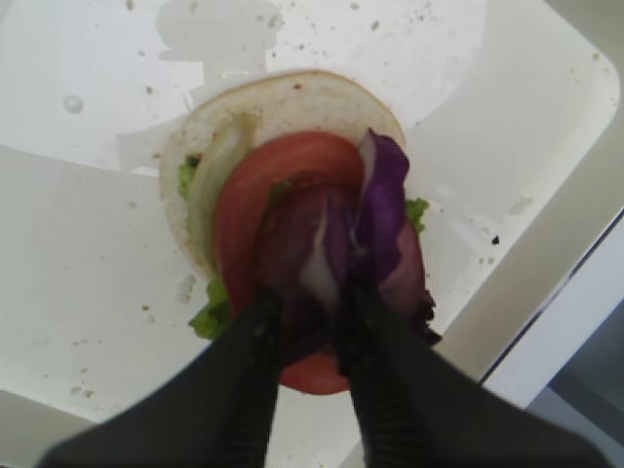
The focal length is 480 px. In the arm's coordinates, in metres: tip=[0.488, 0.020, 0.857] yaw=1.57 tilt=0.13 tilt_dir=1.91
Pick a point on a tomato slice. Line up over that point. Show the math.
Tomato slice: at (264, 195)
Where the gripper would land: (317, 321)
Offset right in the picture ≈ -0.011 m
Offset up in the picture ≈ 0.023 m
Picture right, in the arm's axes = (cos(yaw), sin(yaw)) = (cos(1.57), sin(1.57)) = (0.001, 1.000)
Picture up, in the arm's axes = (-sin(yaw), cos(yaw)) = (-1.000, 0.001)
Move = offset right × picture right + offset up × picture up = -0.011 × (0.001, 1.000) + 0.023 × (-1.000, 0.001) = (-0.023, -0.011) m
New position = tip + move = (0.488, 0.020) + (-0.023, -0.011) = (0.465, 0.009) m
Distance to move = √((-0.023)² + (-0.011)²) = 0.025 m
Lined up before moving (within 0.02 m)? 0.025 ≥ 0.02, so no
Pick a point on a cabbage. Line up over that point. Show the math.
Cabbage: at (375, 209)
Where the gripper would land: (317, 321)
Offset right in the picture ≈ 0.017 m
Offset up in the picture ≈ 0.026 m
Picture right, in the arm's axes = (cos(yaw), sin(yaw)) = (cos(1.57), sin(1.57)) = (0.001, 1.000)
Picture up, in the arm's axes = (-sin(yaw), cos(yaw)) = (-1.000, 0.001)
Move = offset right × picture right + offset up × picture up = 0.017 × (0.001, 1.000) + 0.026 × (-1.000, 0.001) = (-0.026, 0.017) m
New position = tip + move = (0.488, 0.020) + (-0.026, 0.017) = (0.462, 0.037) m
Distance to move = √((-0.026)² + 0.017²) = 0.031 m
Lined up before moving (within 0.02 m)? 0.031 ≥ 0.02, so no
